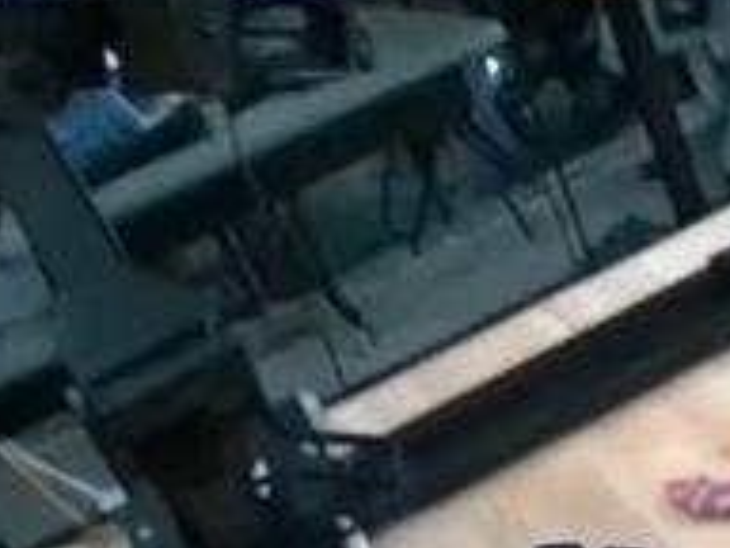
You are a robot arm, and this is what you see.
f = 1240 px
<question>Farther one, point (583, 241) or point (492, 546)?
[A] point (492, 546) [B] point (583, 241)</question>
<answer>B</answer>
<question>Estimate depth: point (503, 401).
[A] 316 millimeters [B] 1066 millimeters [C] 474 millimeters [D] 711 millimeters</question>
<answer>D</answer>
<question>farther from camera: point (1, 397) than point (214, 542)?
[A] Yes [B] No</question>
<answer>A</answer>
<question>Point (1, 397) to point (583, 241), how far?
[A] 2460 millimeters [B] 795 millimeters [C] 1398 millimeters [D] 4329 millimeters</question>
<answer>A</answer>
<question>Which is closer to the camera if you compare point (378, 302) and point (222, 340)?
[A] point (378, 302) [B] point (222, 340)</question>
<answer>B</answer>
